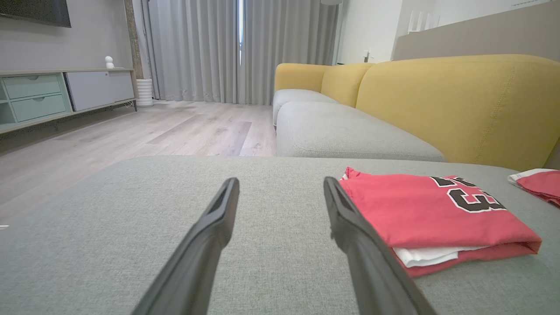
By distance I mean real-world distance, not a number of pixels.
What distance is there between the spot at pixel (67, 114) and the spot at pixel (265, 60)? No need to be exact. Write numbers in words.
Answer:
two hundred sixty-three centimetres
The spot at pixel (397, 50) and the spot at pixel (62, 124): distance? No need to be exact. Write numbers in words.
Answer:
three hundred one centimetres
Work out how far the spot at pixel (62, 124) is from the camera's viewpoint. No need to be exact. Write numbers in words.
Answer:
one hundred ninety centimetres
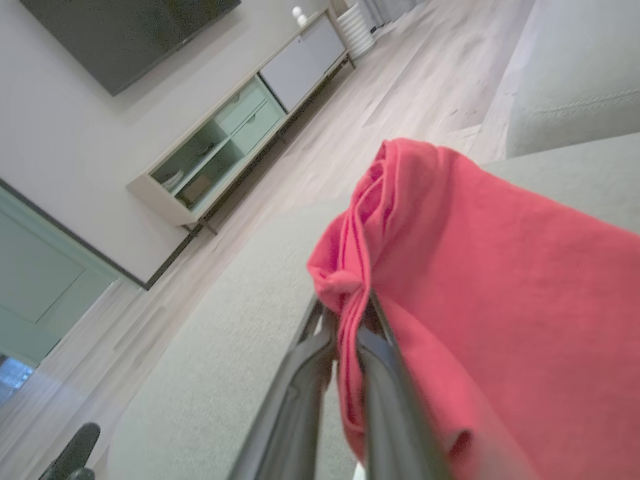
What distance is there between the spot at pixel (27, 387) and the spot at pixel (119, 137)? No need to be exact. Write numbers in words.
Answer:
one hundred ninety-three centimetres
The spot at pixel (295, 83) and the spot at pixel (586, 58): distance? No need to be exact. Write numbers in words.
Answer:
two hundred twenty-six centimetres
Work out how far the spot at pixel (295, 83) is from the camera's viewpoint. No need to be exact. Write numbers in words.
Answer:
two hundred forty-one centimetres
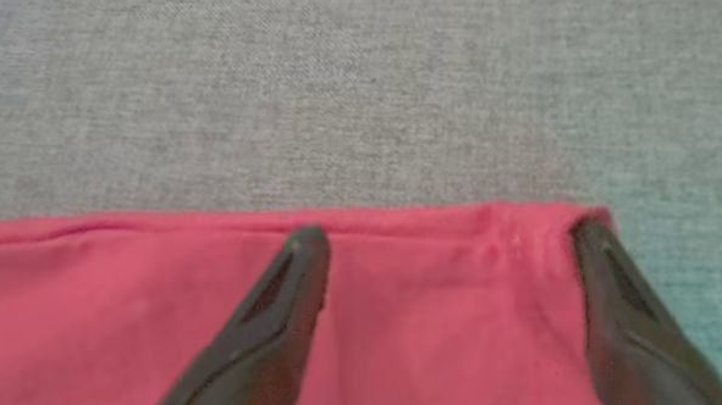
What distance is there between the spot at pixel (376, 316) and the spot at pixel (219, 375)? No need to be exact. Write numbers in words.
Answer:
four centimetres
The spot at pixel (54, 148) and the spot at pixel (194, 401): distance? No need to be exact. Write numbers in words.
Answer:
nine centimetres
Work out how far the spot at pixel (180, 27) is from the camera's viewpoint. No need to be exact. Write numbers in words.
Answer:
fifteen centimetres
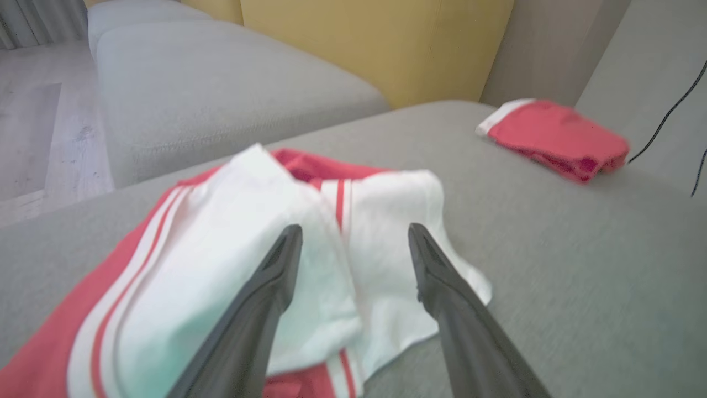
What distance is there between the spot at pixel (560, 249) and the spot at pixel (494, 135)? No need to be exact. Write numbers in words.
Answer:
nineteen centimetres
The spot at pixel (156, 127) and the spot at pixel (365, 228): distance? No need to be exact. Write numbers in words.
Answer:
forty-three centimetres
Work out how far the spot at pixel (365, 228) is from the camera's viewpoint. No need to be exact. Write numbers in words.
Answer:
fourteen centimetres
